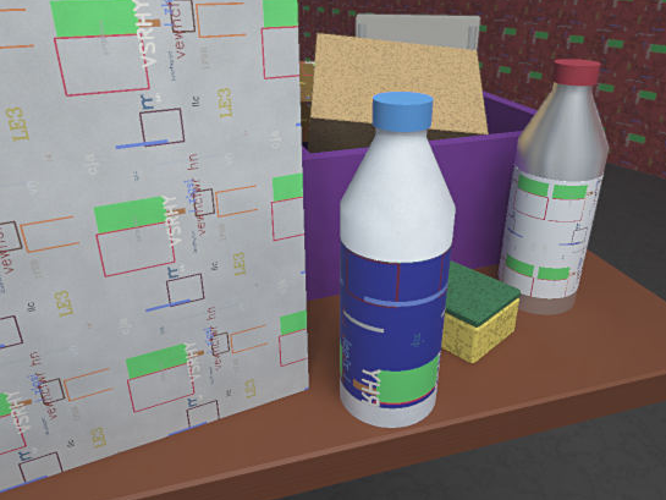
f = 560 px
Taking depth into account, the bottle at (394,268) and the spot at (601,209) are 2.563m apart.
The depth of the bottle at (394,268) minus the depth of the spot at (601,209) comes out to -2.255m.
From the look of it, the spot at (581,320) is 0.431m from the camera.
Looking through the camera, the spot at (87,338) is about 0.281m away.
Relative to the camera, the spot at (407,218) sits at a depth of 0.274m.
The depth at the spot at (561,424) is 0.371m.
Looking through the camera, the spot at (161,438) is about 0.328m away.
